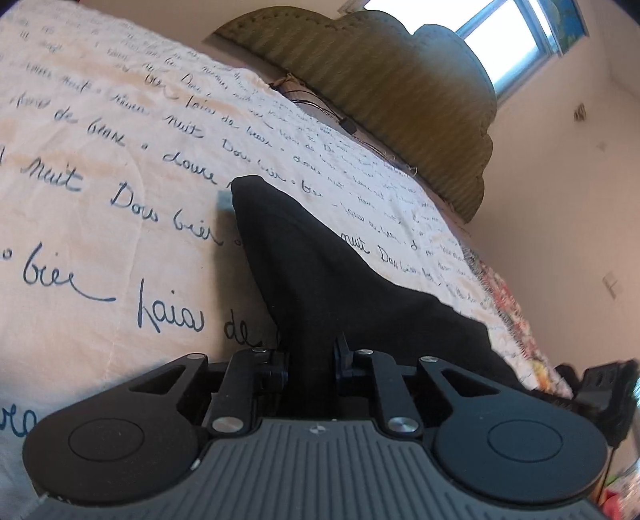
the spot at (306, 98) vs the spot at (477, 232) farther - The spot at (477, 232).
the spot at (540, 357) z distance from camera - 0.999 m.
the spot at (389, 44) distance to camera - 1.105 m.
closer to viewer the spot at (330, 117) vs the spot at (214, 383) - The spot at (214, 383).
